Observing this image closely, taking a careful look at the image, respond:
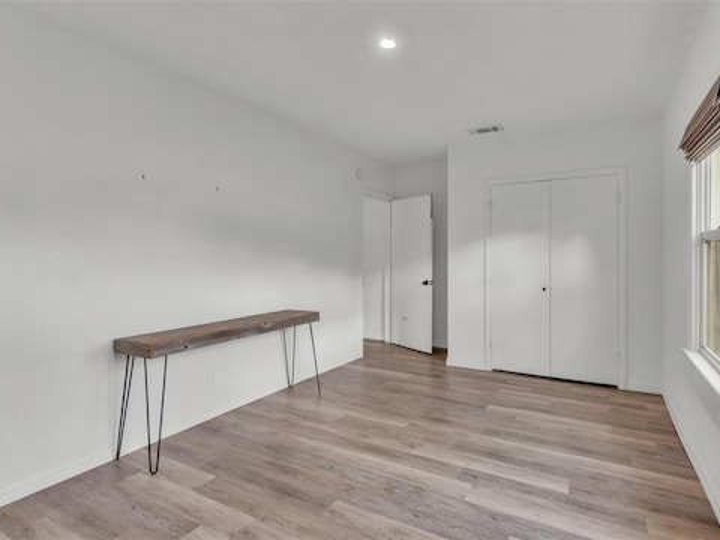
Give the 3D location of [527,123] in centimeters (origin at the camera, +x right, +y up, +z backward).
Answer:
(160, 139, -369)

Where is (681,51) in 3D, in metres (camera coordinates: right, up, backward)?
(1.99, 1.35, -2.31)

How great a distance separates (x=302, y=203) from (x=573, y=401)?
307 cm

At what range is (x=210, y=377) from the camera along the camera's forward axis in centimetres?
320

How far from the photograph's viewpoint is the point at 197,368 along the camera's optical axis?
3.10 metres

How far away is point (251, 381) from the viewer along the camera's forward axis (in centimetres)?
353

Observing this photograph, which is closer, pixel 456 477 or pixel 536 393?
pixel 456 477

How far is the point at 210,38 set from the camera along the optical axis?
2460 mm

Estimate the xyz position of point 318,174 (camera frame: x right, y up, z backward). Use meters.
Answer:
(-0.41, 0.99, -4.26)

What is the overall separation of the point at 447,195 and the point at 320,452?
3.26m

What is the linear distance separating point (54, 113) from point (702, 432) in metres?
3.95

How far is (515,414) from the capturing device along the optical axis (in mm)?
3016

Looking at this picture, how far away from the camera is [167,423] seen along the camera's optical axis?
114 inches

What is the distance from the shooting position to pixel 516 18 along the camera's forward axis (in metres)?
2.09

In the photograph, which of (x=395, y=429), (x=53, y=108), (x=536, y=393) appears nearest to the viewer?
(x=53, y=108)

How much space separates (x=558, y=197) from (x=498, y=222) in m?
0.63

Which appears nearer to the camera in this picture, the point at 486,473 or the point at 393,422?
the point at 486,473

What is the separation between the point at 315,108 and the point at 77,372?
256 cm

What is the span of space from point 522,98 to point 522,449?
262cm

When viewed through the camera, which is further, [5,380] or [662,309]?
[662,309]

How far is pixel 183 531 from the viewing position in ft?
6.21

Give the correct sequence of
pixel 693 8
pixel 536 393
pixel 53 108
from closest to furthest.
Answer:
1. pixel 693 8
2. pixel 53 108
3. pixel 536 393

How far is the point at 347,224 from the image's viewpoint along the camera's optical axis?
184 inches
